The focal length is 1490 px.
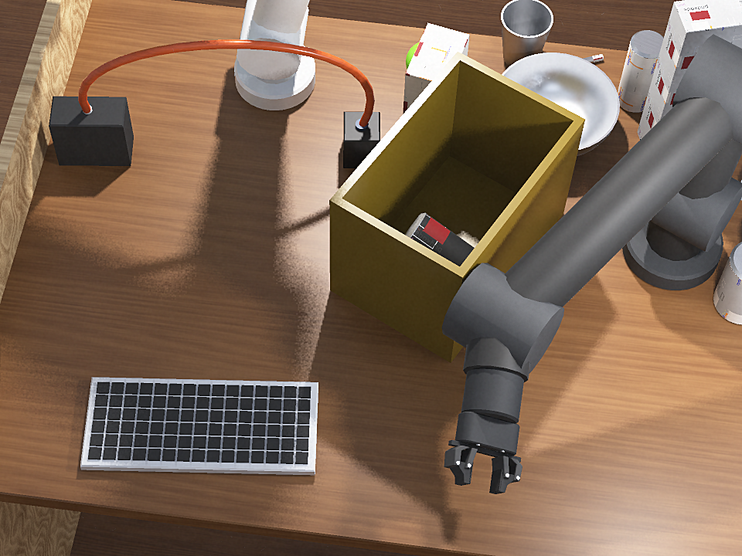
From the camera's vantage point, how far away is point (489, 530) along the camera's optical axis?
74.51 inches

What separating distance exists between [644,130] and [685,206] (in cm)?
26.5

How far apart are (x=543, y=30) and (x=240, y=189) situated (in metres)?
0.524

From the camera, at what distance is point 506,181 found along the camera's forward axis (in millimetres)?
2157

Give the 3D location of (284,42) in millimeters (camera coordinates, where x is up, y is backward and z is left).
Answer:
(335, -2117, 123)

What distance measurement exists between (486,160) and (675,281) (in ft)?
1.049

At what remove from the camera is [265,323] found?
2044mm

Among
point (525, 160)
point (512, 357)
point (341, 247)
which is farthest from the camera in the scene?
point (525, 160)

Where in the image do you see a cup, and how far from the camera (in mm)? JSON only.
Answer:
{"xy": [524, 28], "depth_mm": 2291}

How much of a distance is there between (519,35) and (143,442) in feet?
2.680

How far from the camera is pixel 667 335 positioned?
6.718 feet

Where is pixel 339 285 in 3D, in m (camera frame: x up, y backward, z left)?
(-0.010, -2.045, 0.043)

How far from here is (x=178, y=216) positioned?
213.4cm

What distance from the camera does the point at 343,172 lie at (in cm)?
218.1

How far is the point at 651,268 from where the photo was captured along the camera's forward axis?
2.063 meters

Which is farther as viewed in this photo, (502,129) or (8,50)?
(8,50)

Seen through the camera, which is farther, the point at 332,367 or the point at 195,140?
the point at 195,140

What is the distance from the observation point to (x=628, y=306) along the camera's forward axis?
6.795ft
